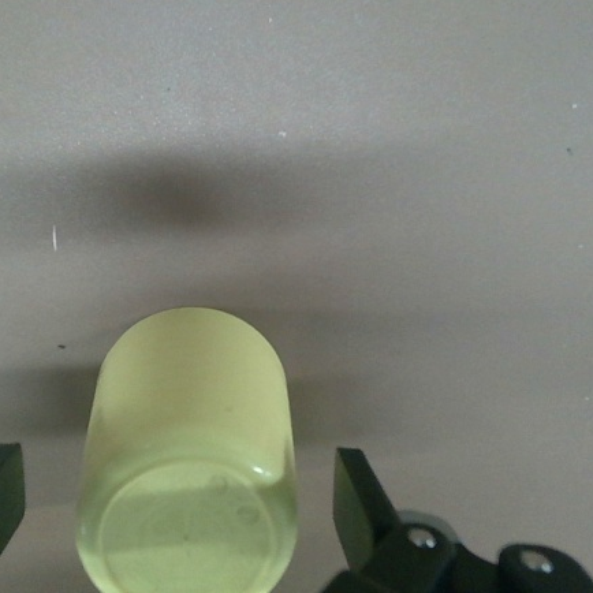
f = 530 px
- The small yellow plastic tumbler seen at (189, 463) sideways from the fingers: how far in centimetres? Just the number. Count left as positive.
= -0.3
